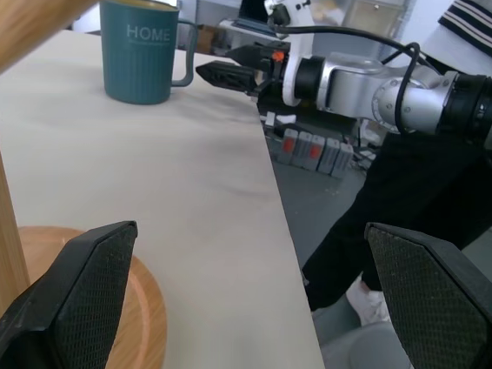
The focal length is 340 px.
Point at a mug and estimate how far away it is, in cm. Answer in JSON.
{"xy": [139, 26], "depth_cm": 35.7}
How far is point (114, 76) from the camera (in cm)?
38.8
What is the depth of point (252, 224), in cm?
25.4
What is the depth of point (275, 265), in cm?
21.9
